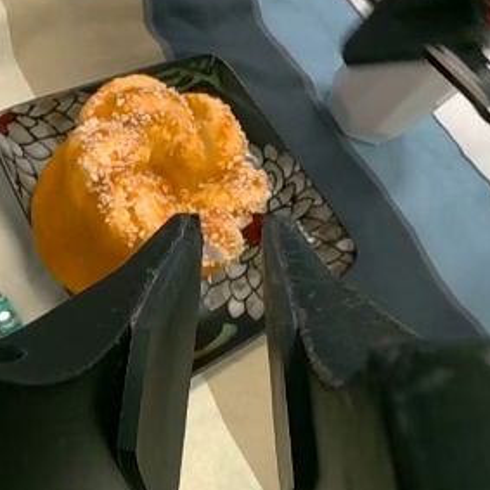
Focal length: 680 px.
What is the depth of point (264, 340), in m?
0.416
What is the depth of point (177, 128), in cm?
37.5
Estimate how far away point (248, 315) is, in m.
0.415
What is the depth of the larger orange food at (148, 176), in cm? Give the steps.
Actual size ~ 12.0 cm
Edges: (34, 193), (250, 162)
Size in the image = sqrt((250 - 34)**2 + (193 - 162)**2) = 218 px
Depth = focal length * actual size / size in the image = 680 * 12.0 / 218 = 37.4 cm
